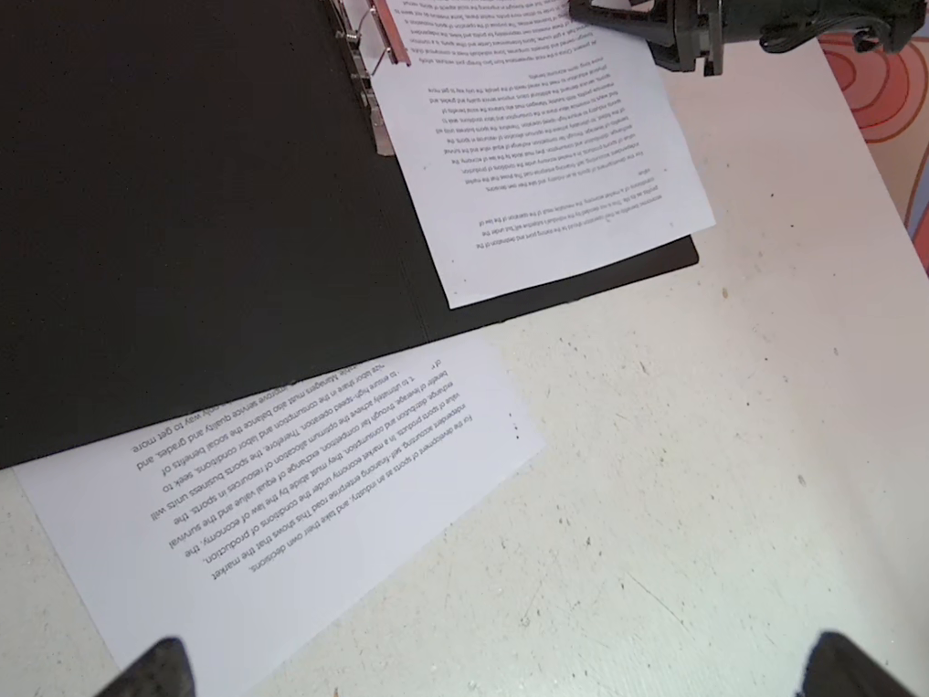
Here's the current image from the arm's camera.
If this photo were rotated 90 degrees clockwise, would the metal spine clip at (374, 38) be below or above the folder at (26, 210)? below
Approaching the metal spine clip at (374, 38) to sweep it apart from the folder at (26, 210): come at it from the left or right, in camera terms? left
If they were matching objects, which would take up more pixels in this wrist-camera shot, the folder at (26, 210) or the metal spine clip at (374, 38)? the folder
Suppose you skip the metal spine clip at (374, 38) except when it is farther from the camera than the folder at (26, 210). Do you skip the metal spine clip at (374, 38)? no
